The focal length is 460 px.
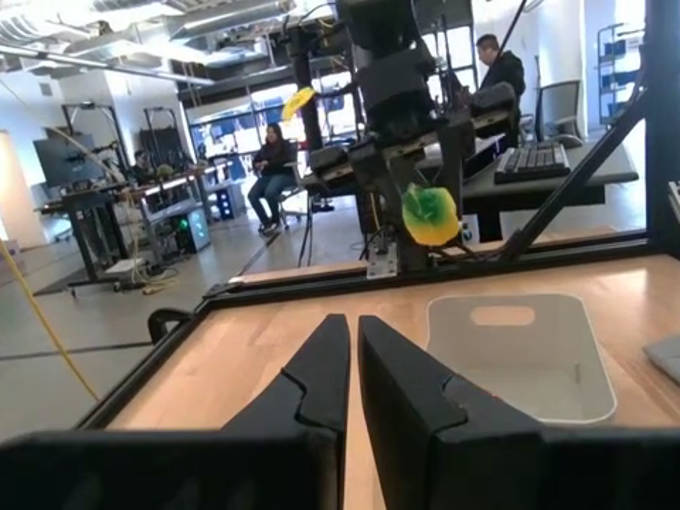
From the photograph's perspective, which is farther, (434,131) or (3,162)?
(3,162)

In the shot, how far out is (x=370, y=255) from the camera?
0.857 meters

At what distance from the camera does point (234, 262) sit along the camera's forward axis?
150.52 inches

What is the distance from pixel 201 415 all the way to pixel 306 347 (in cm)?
45.0

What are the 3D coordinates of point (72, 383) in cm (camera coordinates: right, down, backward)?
(-148.8, 71.5, -245.0)

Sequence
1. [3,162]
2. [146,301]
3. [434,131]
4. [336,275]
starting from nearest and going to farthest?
[434,131] < [336,275] < [146,301] < [3,162]

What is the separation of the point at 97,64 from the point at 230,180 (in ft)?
5.933

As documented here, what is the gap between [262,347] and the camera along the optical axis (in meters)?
0.620

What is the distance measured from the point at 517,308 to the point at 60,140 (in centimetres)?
443.8

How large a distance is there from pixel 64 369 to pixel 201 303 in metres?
2.392

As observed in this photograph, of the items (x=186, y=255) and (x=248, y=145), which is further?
(x=248, y=145)

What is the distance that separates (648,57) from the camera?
628 millimetres

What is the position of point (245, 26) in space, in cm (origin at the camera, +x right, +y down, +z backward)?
(-103.0, -248.9, -493.8)

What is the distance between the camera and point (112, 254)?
413.3 centimetres

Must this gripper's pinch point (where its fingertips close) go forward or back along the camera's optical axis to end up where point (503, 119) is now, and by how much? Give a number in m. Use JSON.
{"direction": "forward", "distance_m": 0.290}

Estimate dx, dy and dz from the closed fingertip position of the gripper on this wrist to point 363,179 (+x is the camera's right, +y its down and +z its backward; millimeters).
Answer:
(17, -88, -304)

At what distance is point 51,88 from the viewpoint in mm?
4956

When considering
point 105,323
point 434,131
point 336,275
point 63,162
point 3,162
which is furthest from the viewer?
point 3,162

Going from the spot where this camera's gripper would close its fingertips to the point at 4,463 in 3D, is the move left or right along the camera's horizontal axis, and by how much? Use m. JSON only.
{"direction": "left", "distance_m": 0.030}

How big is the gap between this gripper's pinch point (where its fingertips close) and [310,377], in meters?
0.038

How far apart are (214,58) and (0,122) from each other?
2.455m

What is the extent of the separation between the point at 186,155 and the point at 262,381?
4.582m

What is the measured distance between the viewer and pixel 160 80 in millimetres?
5064

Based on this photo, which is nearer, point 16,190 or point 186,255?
point 186,255

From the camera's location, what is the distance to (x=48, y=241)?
201.44 inches

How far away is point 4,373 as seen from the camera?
272.7 centimetres

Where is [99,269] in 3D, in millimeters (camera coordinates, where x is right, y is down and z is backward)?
(-2205, 137, -4072)
